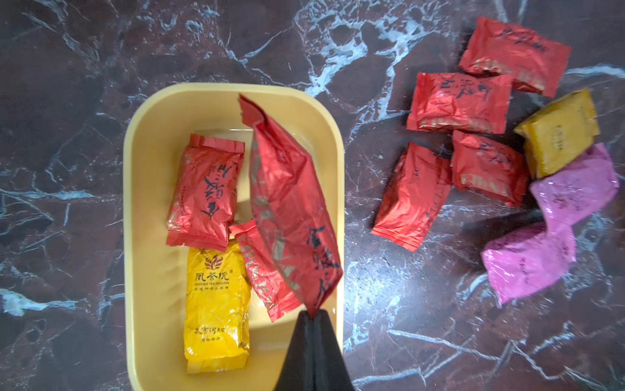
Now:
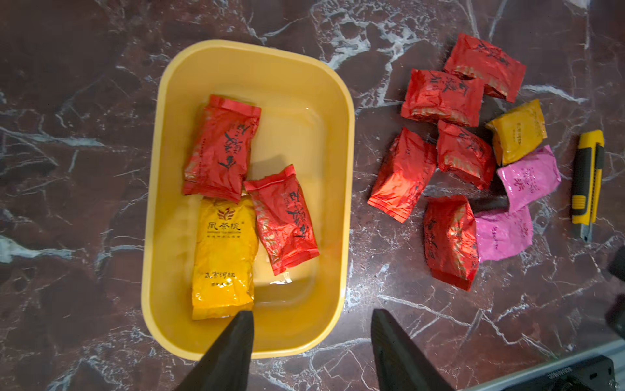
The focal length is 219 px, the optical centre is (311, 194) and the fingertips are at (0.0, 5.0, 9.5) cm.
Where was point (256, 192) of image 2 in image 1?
[244, 235]
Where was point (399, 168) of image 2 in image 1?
[405, 194]
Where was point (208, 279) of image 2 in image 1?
[198, 334]
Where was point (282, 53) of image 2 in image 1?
[254, 88]
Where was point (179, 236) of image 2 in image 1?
[169, 286]
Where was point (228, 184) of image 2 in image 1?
[212, 231]
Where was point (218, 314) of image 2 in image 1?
[212, 368]
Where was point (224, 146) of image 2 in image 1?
[205, 193]
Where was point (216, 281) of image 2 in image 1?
[206, 336]
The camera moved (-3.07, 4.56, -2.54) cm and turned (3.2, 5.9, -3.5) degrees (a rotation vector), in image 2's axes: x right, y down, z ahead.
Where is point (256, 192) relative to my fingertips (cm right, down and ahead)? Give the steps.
Match in image 1: (244, 235)
Lens distortion: small
With the camera's turn undone = (244, 235) rotated by (-3.2, -5.9, 3.5) degrees = (215, 245)
Disparity in y = 245 − 192 = 53 px
Pixels from centre = 245 − 194 = 51 px
Depth = (focal length × move down − pixels from centre × move ahead) / disparity = (219 × 4.56 − 51 × (-2.54)) / 53 = (998.64 − (-129.54)) / 53 = 1128.18 / 53 = 21.3 cm
Right of the camera = (x − centre x) × depth / focal length = (256 − 311) × 21.3 / 219 = -5.3 cm
Down from the camera = (y − centre y) × depth / focal length = (192 − 194) × 21.3 / 219 = -0.2 cm
From the fingertips = (right, down, depth) − fingertips = (-5.3, -0.2, 21.3) − (0.0, 5.0, 9.5) = (-5.3, -5.2, 11.8) cm
Between the fingers? no
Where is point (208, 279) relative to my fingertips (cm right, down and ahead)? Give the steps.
Match in image 1: (198, 334)
Lens distortion: small
With the camera's turn undone = (198, 334) rotated by (-3.2, -5.9, 3.5) degrees = (153, 353)
Disparity in y = 353 − 279 = 74 px
Pixels from centre = 353 − 194 = 159 px
Depth = (focal length × move down − pixels from centre × move ahead) / disparity = (219 × 4.56 − 159 × (-2.54)) / 74 = (998.64 − (-403.86)) / 74 = 1402.5 / 74 = 19.0 cm
Right of the camera ≈ -8.9 cm
Down from the camera ≈ 6.8 cm
From the fingertips = (right, down, depth) − fingertips = (-8.9, 6.8, 19.0) − (0.0, 5.0, 9.5) = (-8.9, 1.8, 9.5) cm
Between the fingers? no
